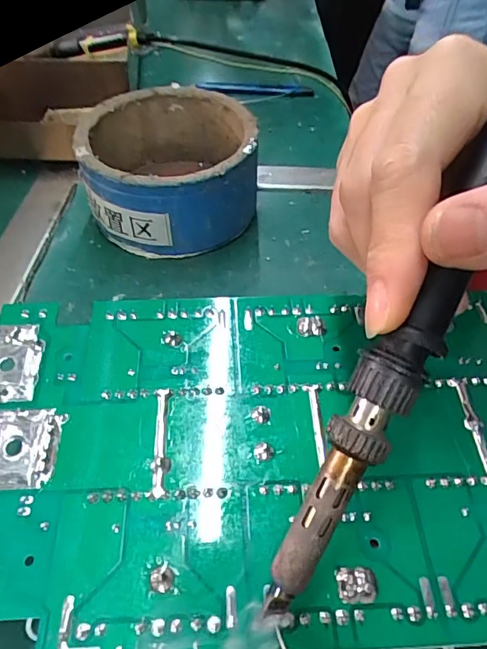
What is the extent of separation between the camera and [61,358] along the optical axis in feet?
0.673

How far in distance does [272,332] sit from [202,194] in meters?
0.128

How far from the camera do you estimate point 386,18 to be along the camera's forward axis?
1.011 meters

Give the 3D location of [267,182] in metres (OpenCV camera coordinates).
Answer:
(0.019, -0.116, 0.397)

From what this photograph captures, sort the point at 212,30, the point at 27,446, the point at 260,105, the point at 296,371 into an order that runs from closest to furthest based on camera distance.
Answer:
1. the point at 27,446
2. the point at 296,371
3. the point at 260,105
4. the point at 212,30

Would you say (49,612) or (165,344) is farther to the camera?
(165,344)

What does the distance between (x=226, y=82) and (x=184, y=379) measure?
1.393ft

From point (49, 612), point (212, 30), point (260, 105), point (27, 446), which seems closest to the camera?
point (49, 612)

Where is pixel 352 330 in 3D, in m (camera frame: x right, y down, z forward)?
(0.048, 0.003, 0.216)

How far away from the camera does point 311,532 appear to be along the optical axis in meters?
0.142

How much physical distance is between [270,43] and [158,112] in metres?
0.342

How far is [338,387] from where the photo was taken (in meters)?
0.199

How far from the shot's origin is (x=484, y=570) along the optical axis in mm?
159

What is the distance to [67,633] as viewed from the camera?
0.480 feet

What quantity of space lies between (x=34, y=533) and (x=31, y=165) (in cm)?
32.3

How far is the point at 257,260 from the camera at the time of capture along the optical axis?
13.27 inches

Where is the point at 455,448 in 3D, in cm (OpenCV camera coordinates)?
(8.1, 4.7, 18.5)

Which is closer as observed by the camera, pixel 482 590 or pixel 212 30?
pixel 482 590

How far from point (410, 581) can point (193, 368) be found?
4.27 inches

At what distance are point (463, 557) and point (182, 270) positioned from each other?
23.2 cm

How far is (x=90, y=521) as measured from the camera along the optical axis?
0.167 metres

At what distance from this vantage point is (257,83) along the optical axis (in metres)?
0.510

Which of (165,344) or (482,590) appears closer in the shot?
(482,590)
